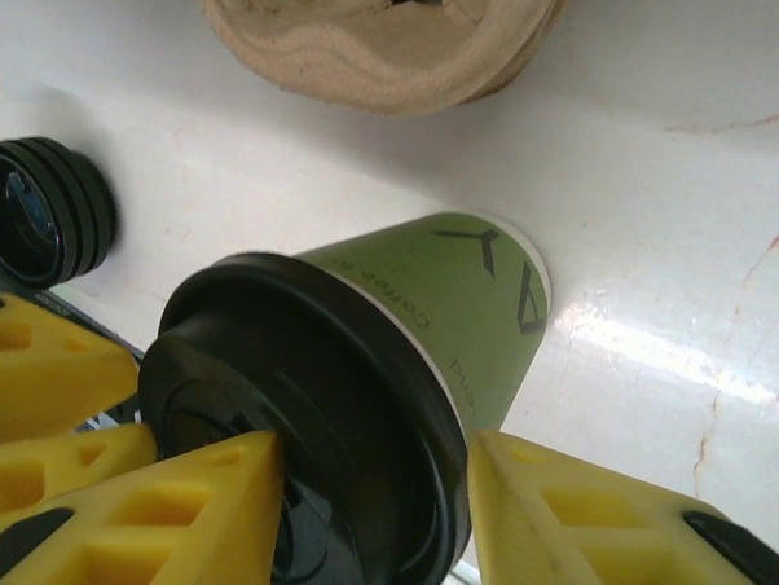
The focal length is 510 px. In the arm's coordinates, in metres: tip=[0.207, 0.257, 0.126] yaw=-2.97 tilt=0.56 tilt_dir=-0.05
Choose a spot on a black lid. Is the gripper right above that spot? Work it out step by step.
Black lid: pixel (269, 344)
Where the gripper would land: (376, 456)
Gap right in the image ≈ -0.021 m
Gap up in the image ≈ 0.019 m
Image right, in the arm's axes = (cos(yaw), sin(yaw)) = (cos(-2.97), sin(-2.97)) = (-0.985, -0.171)
Image up, in the arm's axes = (-sin(yaw), cos(yaw)) = (0.171, -0.985)
Move = gap right × image right + gap up × image up = -0.021 × (-0.985, -0.171) + 0.019 × (0.171, -0.985) = (0.024, -0.015) m
New position = tip + move = (0.207, 0.257) + (0.024, -0.015) = (0.231, 0.242) m
Distance to move = √(0.024² + (-0.015)²) = 0.028 m
Lined up (within 0.02 m)? 0.028 ≥ 0.02, so no
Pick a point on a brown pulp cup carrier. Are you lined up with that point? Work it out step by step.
Brown pulp cup carrier: pixel (378, 38)
Where the gripper would land: (376, 456)
Gap right in the image ≈ -0.033 m
Gap up in the image ≈ 0.076 m
Image right, in the arm's axes = (cos(yaw), sin(yaw)) = (cos(-2.97), sin(-2.97)) = (-0.985, -0.171)
Image up, in the arm's axes = (-sin(yaw), cos(yaw)) = (0.171, -0.985)
Move = gap right × image right + gap up × image up = -0.033 × (-0.985, -0.171) + 0.076 × (0.171, -0.985) = (0.046, -0.069) m
New position = tip + move = (0.207, 0.257) + (0.046, -0.069) = (0.253, 0.188) m
Distance to move = √(0.046² + (-0.069)²) = 0.083 m
Lined up (within 0.02 m)? 0.083 ≥ 0.02, so no
